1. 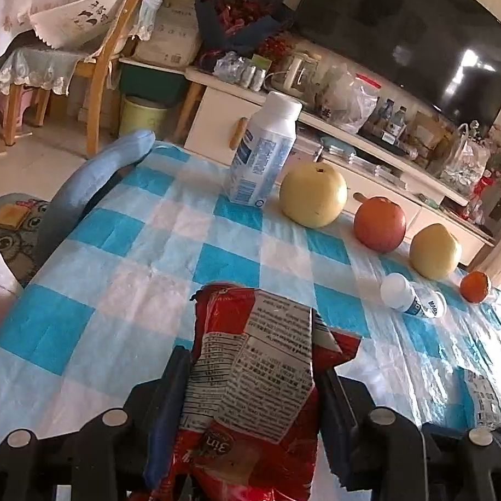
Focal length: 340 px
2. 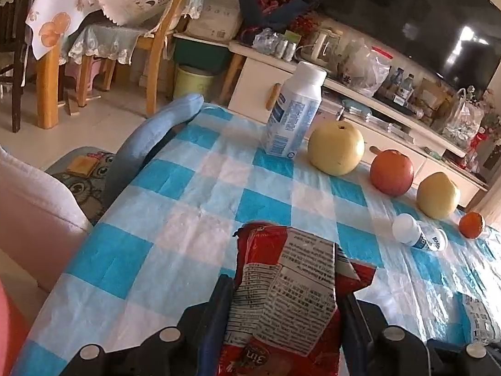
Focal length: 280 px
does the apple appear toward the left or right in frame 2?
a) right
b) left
a)
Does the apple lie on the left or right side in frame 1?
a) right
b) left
a)
